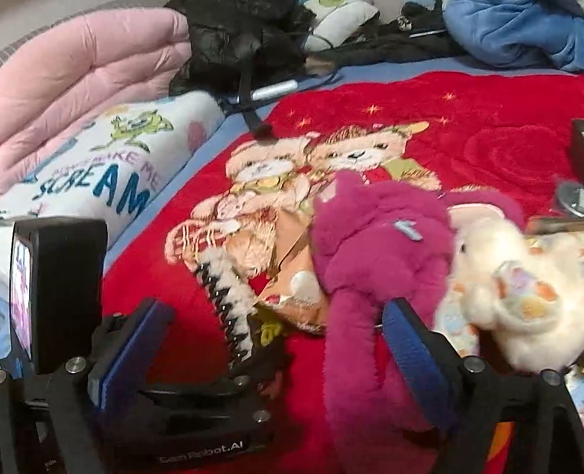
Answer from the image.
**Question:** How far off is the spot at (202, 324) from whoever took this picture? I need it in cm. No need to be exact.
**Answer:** around 23 centimetres

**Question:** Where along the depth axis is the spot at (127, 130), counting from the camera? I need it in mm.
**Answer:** around 536 millimetres

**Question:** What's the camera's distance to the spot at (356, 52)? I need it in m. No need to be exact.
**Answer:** around 0.77 metres

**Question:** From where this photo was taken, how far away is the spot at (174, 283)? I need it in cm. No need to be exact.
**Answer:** around 28 centimetres

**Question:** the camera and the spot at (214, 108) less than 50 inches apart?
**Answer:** yes

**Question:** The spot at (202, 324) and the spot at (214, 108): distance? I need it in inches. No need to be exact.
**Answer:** around 22 inches

